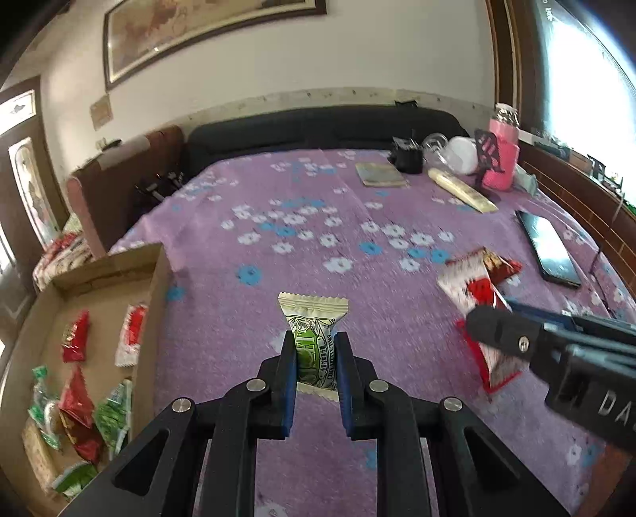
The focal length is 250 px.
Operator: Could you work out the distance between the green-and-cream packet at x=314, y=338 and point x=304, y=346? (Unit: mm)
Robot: roughly 6 millimeters
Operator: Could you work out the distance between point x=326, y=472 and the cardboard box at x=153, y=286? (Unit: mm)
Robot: roughly 192 millimeters
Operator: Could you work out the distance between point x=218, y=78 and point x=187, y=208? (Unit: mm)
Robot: roughly 1573 millimeters
